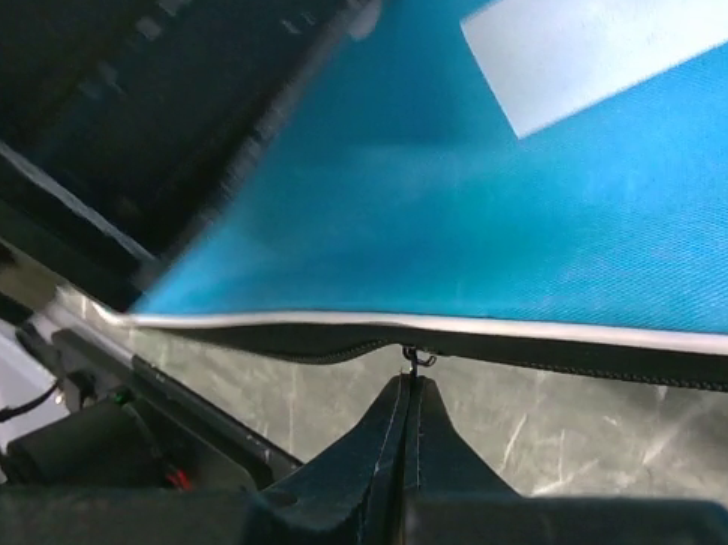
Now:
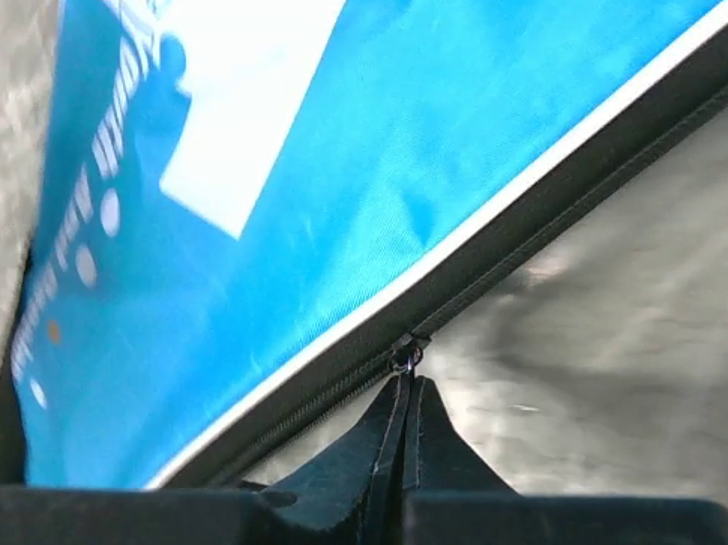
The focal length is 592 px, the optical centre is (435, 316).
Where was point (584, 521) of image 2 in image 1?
on the gripper
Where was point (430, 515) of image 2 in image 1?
on the gripper
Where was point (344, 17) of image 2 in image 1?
out of view
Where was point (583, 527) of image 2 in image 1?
on the gripper
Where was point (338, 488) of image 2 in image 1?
on the gripper
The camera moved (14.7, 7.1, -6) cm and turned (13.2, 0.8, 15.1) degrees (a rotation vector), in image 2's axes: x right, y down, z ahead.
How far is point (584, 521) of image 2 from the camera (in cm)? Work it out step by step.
Same point in image 1: it moves with the camera, so can't triangulate
Estimated depth ~ 3.3 cm
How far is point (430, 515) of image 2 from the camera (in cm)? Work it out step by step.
Same point in image 1: it moves with the camera, so can't triangulate
Estimated depth ~ 3.3 cm
